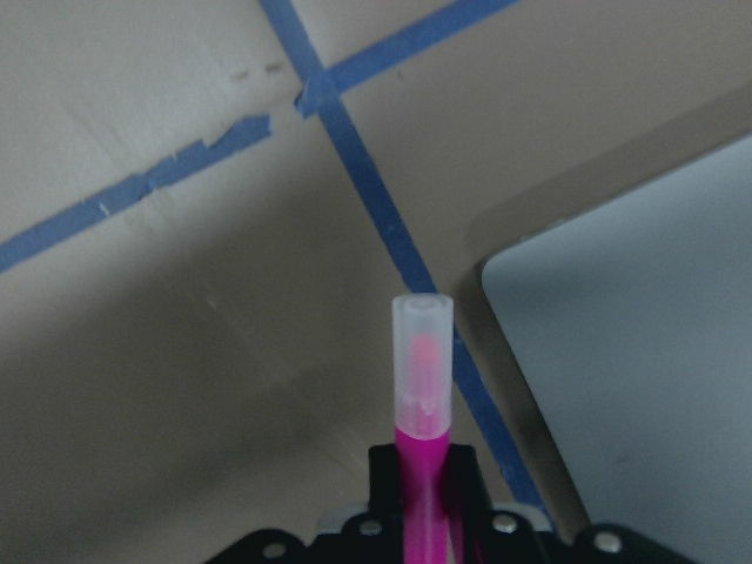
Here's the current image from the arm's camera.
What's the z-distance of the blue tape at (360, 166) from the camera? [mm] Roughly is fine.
Around 199 millimeters.
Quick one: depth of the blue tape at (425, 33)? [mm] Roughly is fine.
Around 190 millimeters.
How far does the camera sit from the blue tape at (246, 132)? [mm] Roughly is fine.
Around 197 millimeters.
